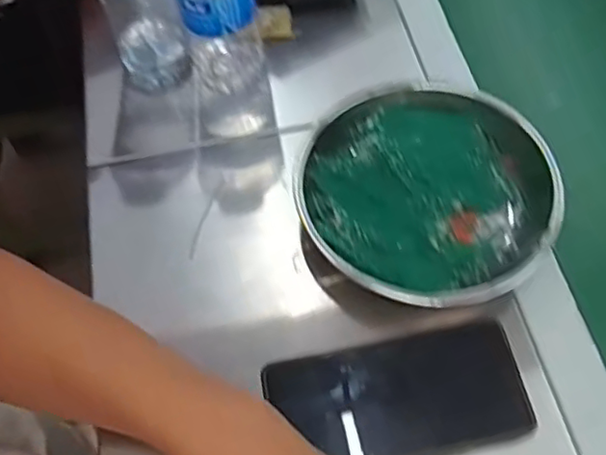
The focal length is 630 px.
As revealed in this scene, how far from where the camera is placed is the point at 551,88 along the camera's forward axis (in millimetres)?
1122

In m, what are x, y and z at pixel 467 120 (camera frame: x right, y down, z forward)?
(0.130, -0.085, 0.495)

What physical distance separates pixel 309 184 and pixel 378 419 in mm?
179

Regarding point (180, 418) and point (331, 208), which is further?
point (331, 208)

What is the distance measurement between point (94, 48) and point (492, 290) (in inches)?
20.78

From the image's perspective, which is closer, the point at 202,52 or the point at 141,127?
the point at 202,52

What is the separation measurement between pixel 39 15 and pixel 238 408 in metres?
0.643

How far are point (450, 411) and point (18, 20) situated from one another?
70.2 cm

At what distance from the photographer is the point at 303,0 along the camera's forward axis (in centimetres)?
59.1

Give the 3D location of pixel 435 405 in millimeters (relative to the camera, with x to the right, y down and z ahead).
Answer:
(84, 112, 395)

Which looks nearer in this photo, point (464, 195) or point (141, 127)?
point (464, 195)

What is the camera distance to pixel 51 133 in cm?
148.7

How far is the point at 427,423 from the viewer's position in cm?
39.1

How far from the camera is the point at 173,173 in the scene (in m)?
0.672

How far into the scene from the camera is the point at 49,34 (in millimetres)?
794

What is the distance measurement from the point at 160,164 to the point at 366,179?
0.891 feet

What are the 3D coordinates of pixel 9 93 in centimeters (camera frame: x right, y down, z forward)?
(-40.7, -18.5, 86.8)

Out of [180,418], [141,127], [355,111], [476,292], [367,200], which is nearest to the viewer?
[180,418]

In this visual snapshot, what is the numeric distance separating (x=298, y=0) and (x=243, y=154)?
16.8cm

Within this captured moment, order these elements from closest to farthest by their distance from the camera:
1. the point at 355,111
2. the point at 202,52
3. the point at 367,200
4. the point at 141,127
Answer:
1. the point at 367,200
2. the point at 355,111
3. the point at 202,52
4. the point at 141,127

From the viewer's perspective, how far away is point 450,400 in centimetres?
39.5

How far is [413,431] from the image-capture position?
39.0 cm

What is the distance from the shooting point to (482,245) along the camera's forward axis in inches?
18.24
